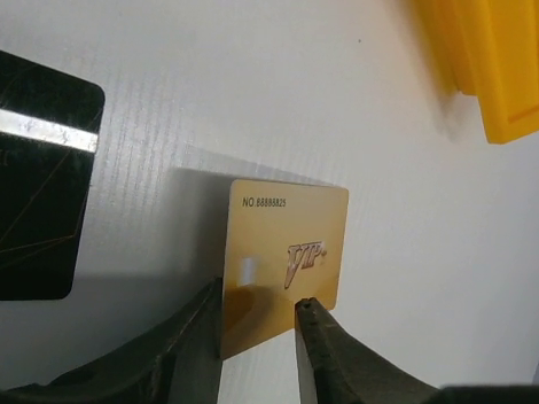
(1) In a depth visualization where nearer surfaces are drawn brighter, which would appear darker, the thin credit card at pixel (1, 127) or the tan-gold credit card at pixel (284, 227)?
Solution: The tan-gold credit card.
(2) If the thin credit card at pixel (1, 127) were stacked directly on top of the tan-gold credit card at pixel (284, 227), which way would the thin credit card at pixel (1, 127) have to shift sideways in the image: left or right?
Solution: Right.
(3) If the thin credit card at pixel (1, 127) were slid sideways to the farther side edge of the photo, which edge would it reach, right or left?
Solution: Right.
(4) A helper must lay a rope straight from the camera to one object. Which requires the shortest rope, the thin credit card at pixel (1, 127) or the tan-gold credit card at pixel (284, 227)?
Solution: The thin credit card.
